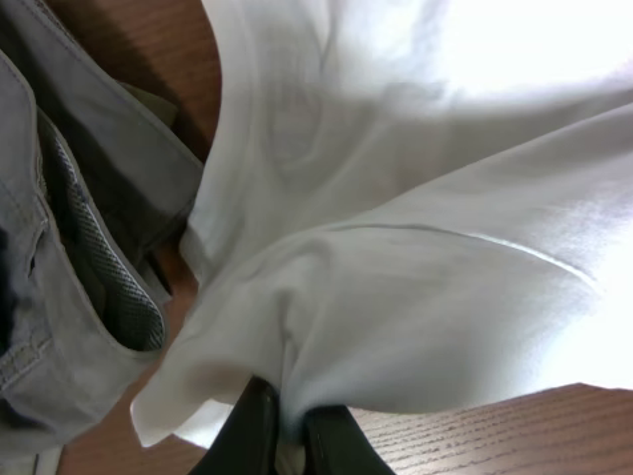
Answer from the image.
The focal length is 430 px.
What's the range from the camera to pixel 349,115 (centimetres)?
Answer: ~22.1 centimetres
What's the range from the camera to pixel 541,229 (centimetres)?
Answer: ~20.2 centimetres
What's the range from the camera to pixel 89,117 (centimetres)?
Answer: ~17.8 centimetres
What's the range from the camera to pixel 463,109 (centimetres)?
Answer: ~21.9 centimetres
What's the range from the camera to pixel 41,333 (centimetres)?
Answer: ~16.3 centimetres
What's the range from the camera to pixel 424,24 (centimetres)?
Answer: ~22.1 centimetres
